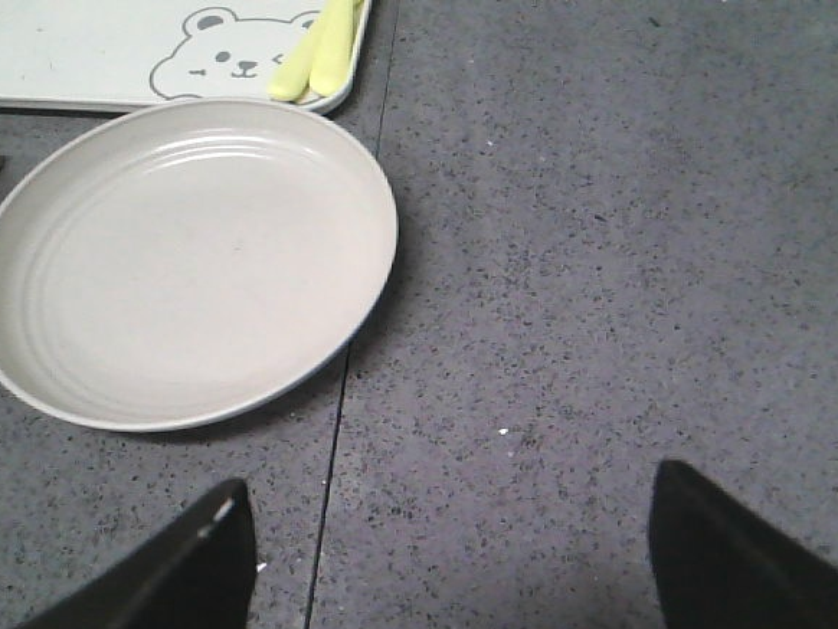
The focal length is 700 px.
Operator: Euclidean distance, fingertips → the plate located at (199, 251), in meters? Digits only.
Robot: 0.284
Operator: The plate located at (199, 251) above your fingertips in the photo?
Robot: yes
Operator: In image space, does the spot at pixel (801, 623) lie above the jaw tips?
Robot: no
